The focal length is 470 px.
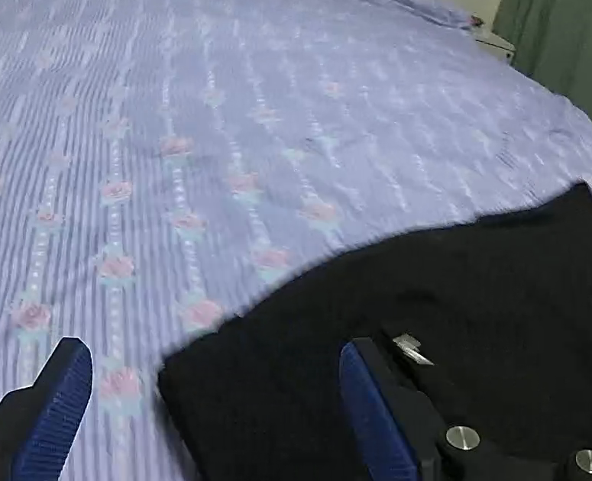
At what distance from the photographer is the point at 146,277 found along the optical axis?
293 millimetres

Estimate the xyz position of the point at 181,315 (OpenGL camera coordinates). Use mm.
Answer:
(-69, -47, -280)

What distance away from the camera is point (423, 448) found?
78 mm

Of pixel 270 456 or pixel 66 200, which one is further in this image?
pixel 66 200

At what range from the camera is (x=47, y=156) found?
1.178 ft

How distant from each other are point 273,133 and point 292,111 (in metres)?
0.062

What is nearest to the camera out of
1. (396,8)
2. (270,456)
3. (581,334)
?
(270,456)

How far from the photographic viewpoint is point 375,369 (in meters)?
0.102

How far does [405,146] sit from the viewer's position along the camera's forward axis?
1.722 feet

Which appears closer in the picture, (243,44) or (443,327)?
(443,327)

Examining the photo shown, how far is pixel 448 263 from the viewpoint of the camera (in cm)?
32.4

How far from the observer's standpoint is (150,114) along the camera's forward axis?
445 mm

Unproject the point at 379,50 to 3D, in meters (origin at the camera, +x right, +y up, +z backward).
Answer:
(0.163, 0.346, -0.810)

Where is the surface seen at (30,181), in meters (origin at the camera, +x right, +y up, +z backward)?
(-0.211, 0.047, -0.331)

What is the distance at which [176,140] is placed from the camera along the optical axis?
1.383 feet

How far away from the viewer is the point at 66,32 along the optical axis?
1.935ft

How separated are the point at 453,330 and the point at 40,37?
0.639 metres

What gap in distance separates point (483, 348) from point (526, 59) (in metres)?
2.091

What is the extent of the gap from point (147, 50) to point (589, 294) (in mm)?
606

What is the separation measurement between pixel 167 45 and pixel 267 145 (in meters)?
0.289

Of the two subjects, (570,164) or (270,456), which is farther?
(570,164)

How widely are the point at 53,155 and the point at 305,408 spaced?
0.978 feet

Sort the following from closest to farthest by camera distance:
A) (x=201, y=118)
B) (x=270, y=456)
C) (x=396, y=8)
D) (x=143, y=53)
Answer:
(x=270, y=456) → (x=201, y=118) → (x=143, y=53) → (x=396, y=8)
